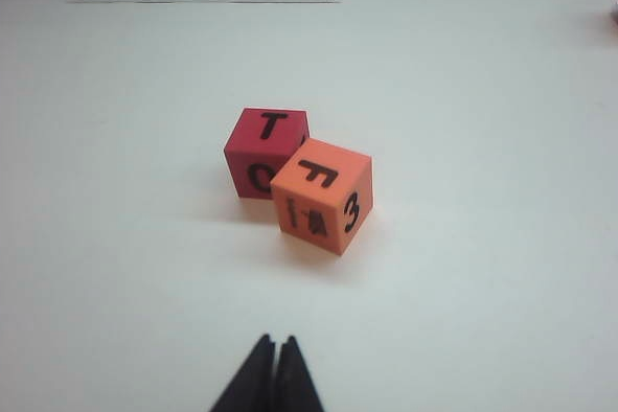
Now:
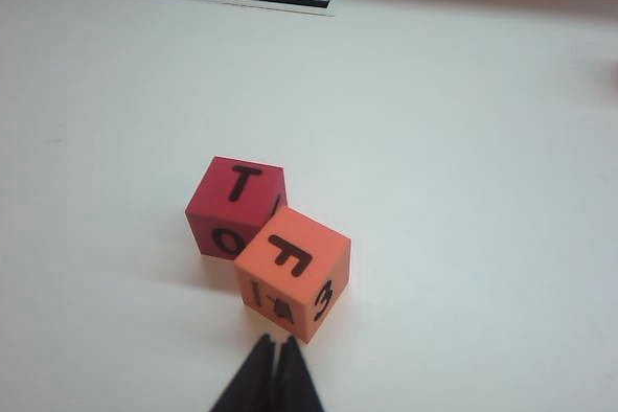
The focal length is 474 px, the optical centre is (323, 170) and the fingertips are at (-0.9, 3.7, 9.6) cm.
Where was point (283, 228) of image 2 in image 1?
[310, 154]
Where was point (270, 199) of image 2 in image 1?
[296, 136]
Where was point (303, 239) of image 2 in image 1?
[329, 160]
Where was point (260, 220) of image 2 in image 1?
[289, 151]
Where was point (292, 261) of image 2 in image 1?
[321, 177]
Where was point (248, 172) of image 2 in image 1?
[275, 116]
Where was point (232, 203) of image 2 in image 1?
[264, 140]
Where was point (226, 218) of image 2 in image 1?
[259, 152]
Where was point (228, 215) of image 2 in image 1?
[261, 150]
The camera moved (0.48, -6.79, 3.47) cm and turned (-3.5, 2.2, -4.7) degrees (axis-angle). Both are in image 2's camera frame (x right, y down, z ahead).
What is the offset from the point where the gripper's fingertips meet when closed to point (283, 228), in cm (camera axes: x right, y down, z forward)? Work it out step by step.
In image 1: (310, 154)
Lens distortion: small
With the camera's turn undone = (310, 154) rotated by (3.5, -2.2, 4.7) degrees = (294, 123)
Parallax in y = 123 - 228 = -105 px
Pixels from centre = 123 - 170 = -47 px
Depth = (focal length * move down - pixels from centre * move ahead) / parallax = (474 * (-6.79) - (-47) * 3.47) / (-105) = (-3218.46 - (-163.09)) / (-105) = -3055.37 / (-105) = 29.1 cm
Right of the camera = (x - centre x) * depth / focal length = (283 - 323) * 29.1 / 474 = -2.5 cm
Down from the camera = (y - centre y) * depth / focal length = (228 - 170) * 29.1 / 474 = 3.6 cm
Offset = (right, down, depth) - fingertips = (-2.5, 3.6, 29.1) - (-0.9, 3.7, 9.6) = (-1.6, -0.1, 19.5) cm
Would closing now pinch that exact spot? no
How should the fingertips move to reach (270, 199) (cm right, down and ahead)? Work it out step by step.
In image 1: (296, 136)
Lens distortion: small
With the camera's turn undone = (296, 136) rotated by (3.5, -2.2, 4.7) degrees = (282, 104)
Parallax in y = 104 - 199 = -95 px
Pixels from centre = 104 - 170 = -66 px
Depth = (focal length * move down - pixels from centre * move ahead) / parallax = (474 * (-6.79) - (-66) * 3.47) / (-95) = (-3218.46 - (-229.02)) / (-95) = -2989.44 / (-95) = 31.5 cm
Right of the camera = (x - centre x) * depth / focal length = (270 - 323) * 31.5 / 474 = -3.5 cm
Down from the camera = (y - centre y) * depth / focal length = (199 - 170) * 31.5 / 474 = 1.9 cm
Offset = (right, down, depth) - fingertips = (-3.5, 1.9, 31.5) - (-0.9, 3.7, 9.6) = (-2.6, -1.8, 21.9) cm
Would closing now pinch that exact spot? no
